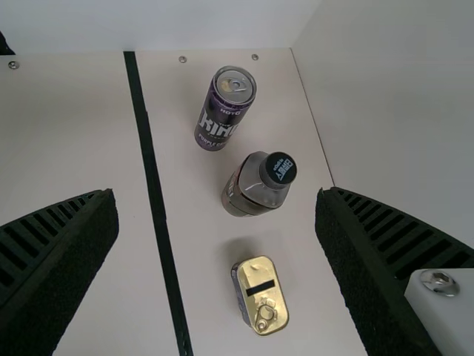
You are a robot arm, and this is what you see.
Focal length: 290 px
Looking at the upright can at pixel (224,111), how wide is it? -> 2.2 in.
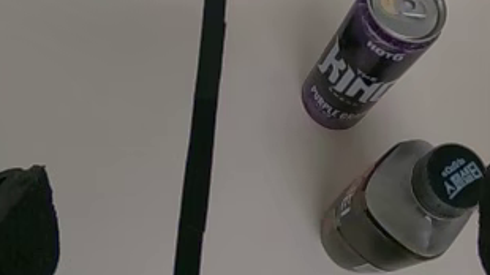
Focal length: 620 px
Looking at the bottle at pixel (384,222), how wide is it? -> 2.6 in.
